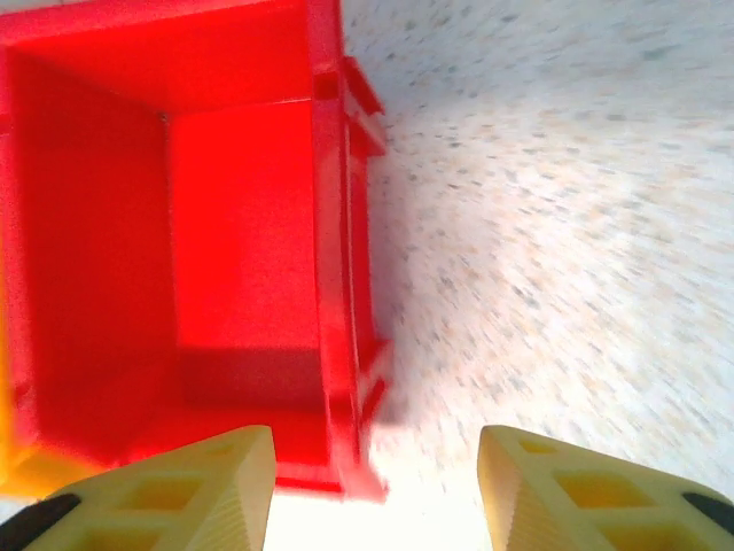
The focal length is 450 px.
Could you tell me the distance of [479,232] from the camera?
19.1cm

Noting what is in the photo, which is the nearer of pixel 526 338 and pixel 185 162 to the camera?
pixel 526 338

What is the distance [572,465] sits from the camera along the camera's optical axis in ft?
0.231

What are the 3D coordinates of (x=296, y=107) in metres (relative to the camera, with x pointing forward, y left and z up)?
(0.200, 0.032, 0.077)

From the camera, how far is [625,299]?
181 millimetres

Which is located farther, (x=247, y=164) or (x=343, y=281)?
(x=247, y=164)

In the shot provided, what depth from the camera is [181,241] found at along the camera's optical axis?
21.7 cm

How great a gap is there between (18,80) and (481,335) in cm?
19.2

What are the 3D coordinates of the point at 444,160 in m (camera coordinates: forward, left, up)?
(0.192, -0.032, 0.051)

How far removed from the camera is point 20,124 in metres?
0.146

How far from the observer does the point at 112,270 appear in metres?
0.183

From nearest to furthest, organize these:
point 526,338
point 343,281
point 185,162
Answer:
1. point 343,281
2. point 526,338
3. point 185,162

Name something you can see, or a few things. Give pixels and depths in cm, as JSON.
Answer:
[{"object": "red bin", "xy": [333, 230], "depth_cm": 12.4}]

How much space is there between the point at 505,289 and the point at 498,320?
1.4 cm

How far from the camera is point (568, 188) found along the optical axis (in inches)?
7.18

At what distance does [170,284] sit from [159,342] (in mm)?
28

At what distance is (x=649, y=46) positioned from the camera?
172mm

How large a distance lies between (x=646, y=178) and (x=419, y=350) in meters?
0.116
